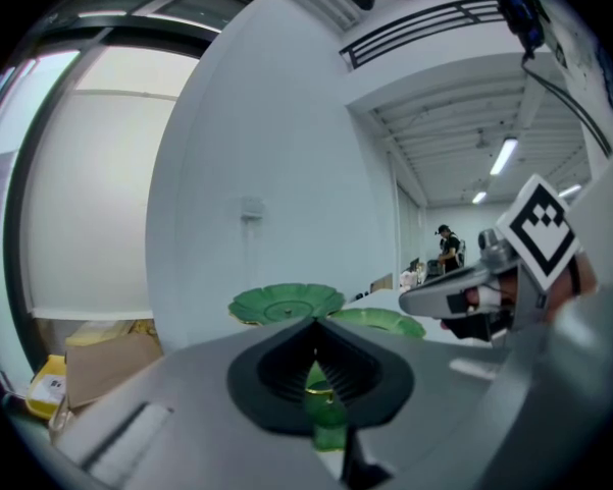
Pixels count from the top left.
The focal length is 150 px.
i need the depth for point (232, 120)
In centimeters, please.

around 49.9 centimeters

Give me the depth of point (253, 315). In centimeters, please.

around 19.2 centimeters

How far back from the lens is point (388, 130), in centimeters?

around 159.5 centimeters

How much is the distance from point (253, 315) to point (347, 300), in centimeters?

around 95.8 centimeters

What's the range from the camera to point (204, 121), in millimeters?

around 425 millimeters

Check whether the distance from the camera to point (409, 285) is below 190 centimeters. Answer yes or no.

no

